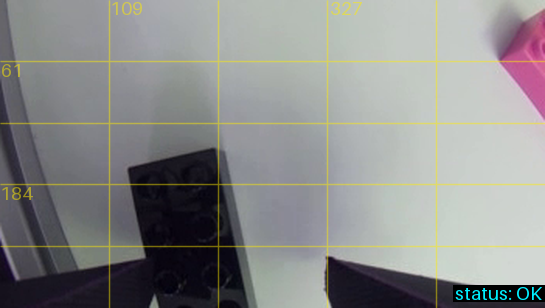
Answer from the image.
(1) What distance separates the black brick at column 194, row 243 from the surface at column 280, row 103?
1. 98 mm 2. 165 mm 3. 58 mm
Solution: 3
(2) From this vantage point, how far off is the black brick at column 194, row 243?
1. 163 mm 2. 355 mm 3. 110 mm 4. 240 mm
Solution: 3
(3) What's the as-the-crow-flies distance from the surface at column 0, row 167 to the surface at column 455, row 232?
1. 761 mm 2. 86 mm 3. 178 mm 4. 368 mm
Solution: 3
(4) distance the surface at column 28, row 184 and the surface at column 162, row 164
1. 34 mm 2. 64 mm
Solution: 2
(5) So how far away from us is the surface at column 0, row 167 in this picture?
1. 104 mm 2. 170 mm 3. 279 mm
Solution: 1
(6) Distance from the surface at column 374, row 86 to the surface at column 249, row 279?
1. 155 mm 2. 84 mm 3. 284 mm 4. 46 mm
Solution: 2
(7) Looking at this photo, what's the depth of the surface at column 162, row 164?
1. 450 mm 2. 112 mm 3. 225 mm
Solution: 2
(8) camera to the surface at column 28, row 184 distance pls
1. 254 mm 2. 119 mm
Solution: 2
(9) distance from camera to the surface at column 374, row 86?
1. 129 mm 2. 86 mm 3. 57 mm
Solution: 1
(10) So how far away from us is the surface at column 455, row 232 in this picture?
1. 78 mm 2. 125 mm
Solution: 2
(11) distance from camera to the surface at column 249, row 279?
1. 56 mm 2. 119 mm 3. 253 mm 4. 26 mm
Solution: 2
